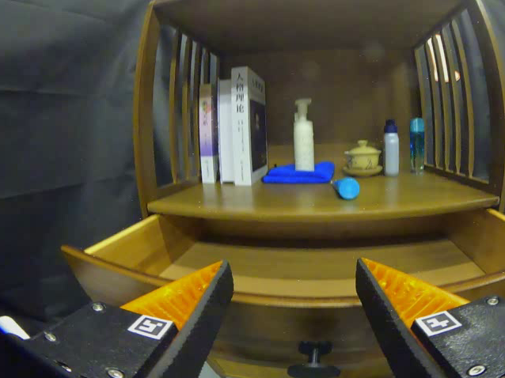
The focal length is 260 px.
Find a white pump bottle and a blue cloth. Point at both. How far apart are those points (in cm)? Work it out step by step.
White pump bottle: pixel (302, 126), depth ≈ 55.2 cm
Blue cloth: pixel (281, 175), depth ≈ 52.3 cm
Gap across the image ≈ 12.6 cm
Depth gap = 55.2 − 52.3 = 2.9 cm
Total distance = √(gap across the image² + depth gap²) = √(12.6² + 2.9²) = 12.9 cm
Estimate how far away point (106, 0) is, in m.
0.749
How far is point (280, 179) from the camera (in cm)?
51.4
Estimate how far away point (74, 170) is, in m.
0.694
